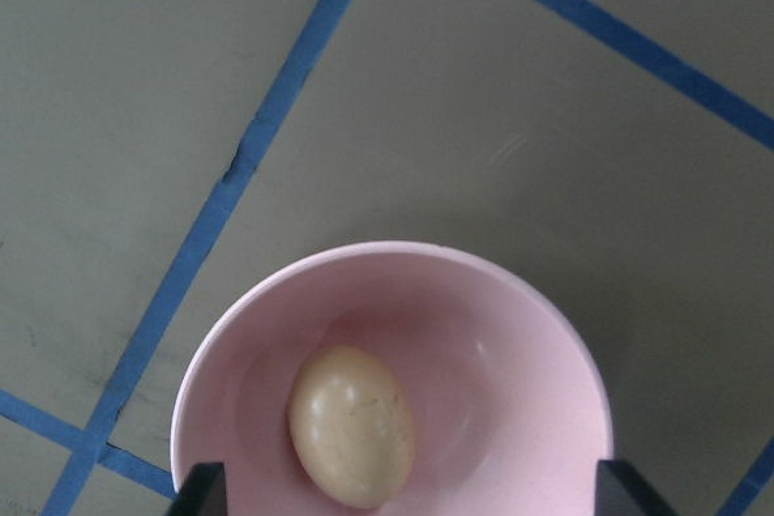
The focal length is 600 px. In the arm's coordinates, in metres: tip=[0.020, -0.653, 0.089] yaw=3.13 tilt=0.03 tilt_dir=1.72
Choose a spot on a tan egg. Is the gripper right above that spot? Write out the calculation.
Tan egg: at (351, 425)
Going straight down, the gripper lands at: (394, 401)
Offset right in the image ≈ -0.015 m
Offset up in the image ≈ -0.008 m
Image right, in the arm's axes = (cos(yaw), sin(yaw)) = (cos(3.13), sin(3.13)) = (-1.000, 0.012)
Image up, in the arm's axes = (-sin(yaw), cos(yaw)) = (-0.012, -1.000)
Move = offset right × image right + offset up × image up = -0.015 × (-1.000, 0.012) + (-0.008) × (-0.012, -1.000) = (0.015, 0.008) m
Target = tip + move = (0.020, -0.653) + (0.015, 0.008) = (0.035, -0.645) m
Length of the move = √(0.015² + 0.008²) = 0.017 m
Lined up (within 0.02 m)? 0.017 < 0.02, so yes
